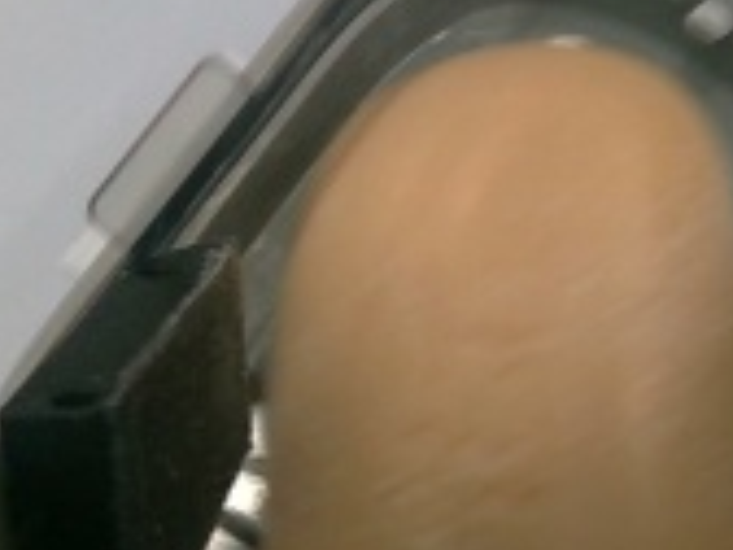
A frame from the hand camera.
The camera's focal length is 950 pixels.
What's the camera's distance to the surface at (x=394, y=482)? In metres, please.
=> ~0.07 metres.
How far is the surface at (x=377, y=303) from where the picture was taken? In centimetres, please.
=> ~8 centimetres.
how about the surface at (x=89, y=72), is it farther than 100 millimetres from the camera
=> Yes.
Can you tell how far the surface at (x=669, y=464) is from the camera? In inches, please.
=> ~3 inches.
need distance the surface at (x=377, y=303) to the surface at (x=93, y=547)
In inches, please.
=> ~1 inch.
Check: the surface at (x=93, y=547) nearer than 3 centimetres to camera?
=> No.
